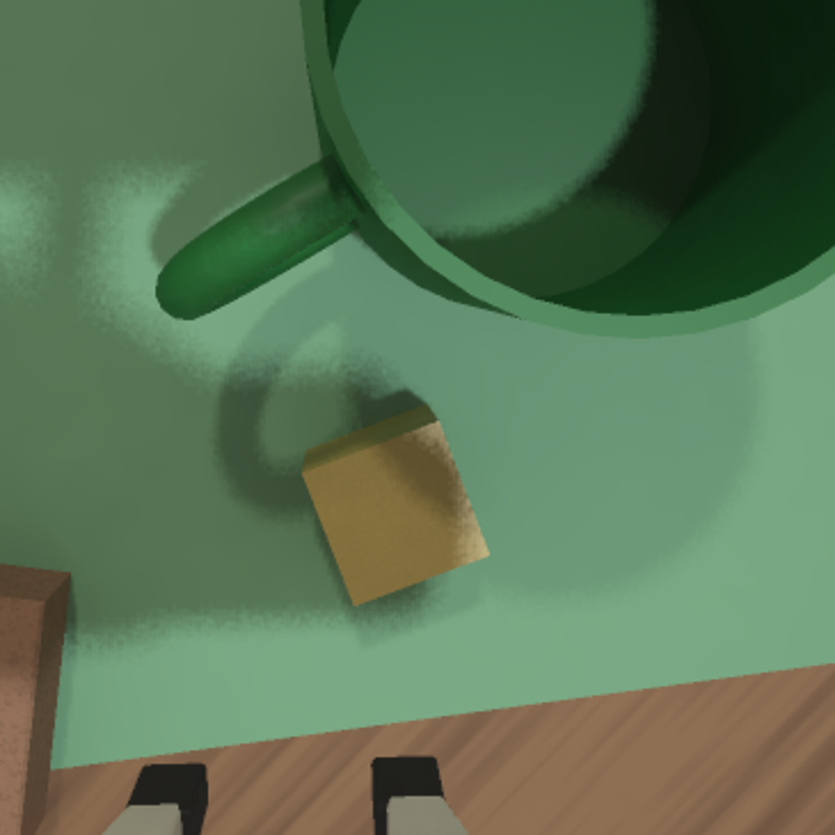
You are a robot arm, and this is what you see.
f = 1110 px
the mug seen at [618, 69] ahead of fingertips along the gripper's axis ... 3.1 in
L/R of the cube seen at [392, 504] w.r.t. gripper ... right
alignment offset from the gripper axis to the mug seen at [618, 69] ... right 2.7 in, up 4.8 in
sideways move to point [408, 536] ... right 0.9 in
